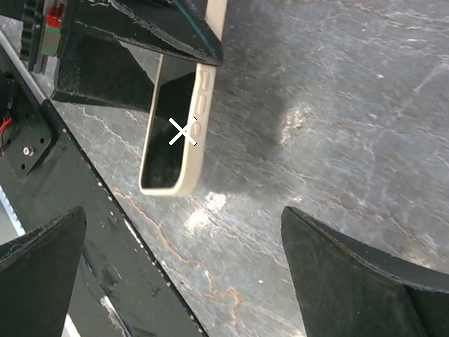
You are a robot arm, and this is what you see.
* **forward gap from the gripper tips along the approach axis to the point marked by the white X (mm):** 60
